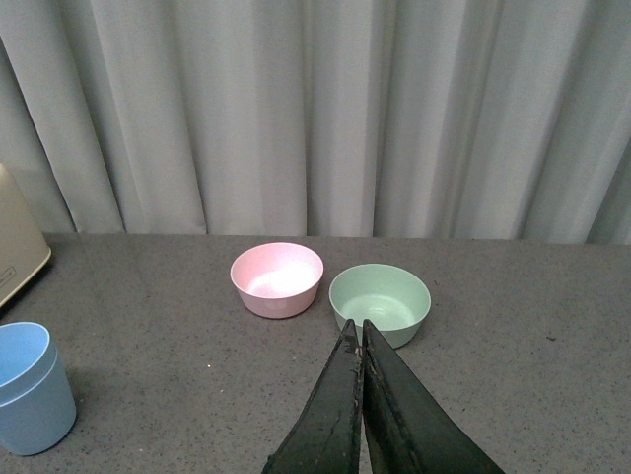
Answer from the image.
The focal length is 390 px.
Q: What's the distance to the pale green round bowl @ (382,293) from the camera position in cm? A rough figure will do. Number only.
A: 52
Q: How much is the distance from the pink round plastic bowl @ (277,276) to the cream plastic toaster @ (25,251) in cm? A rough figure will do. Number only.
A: 35
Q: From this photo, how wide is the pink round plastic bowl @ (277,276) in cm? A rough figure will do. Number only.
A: 11
